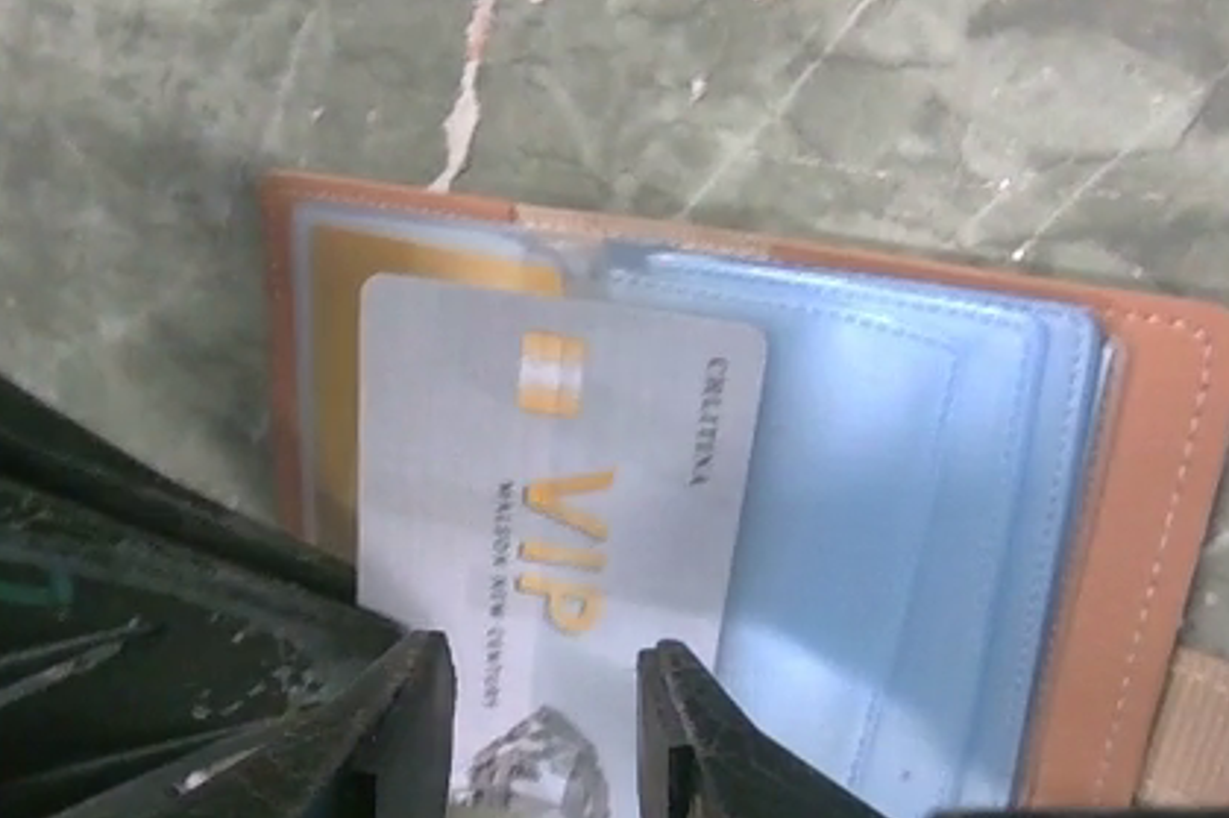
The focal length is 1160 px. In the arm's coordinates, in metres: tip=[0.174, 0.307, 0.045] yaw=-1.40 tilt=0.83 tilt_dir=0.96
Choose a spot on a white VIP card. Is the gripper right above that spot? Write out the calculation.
White VIP card: pixel (538, 511)
Going straight down, the gripper lands at: (654, 597)
Gap right in the picture ≈ -0.016 m
Gap up in the picture ≈ 0.011 m
Picture right, in the arm's axes = (cos(yaw), sin(yaw)) = (cos(-1.40), sin(-1.40)) = (0.170, -0.985)
Picture up, in the arm's axes = (-sin(yaw), cos(yaw)) = (0.985, 0.170)
Move = gap right × picture right + gap up × picture up = -0.016 × (0.170, -0.985) + 0.011 × (0.985, 0.170) = (0.008, 0.018) m
New position = tip + move = (0.174, 0.307) + (0.008, 0.018) = (0.182, 0.325) m
Distance to move = √(0.008² + 0.018²) = 0.01970 m
Lined up (within 0.02 m)? 0.01970 < 0.02, so yes
